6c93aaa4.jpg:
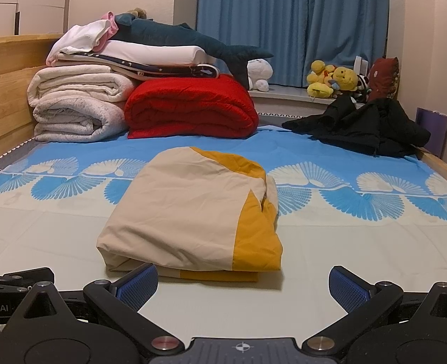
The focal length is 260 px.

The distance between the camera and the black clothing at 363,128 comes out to 1.046 m.
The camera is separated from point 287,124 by 1.276 m.
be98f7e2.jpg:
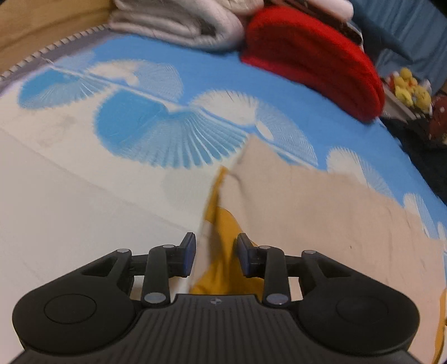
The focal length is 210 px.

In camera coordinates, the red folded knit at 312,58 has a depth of 0.530 m.
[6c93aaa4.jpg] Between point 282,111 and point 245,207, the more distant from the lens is point 282,111.
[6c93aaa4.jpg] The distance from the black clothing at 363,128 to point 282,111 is 0.581 m.
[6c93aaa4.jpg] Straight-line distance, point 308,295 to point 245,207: 0.196 m.
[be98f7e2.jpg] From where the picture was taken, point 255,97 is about 0.481 m away.
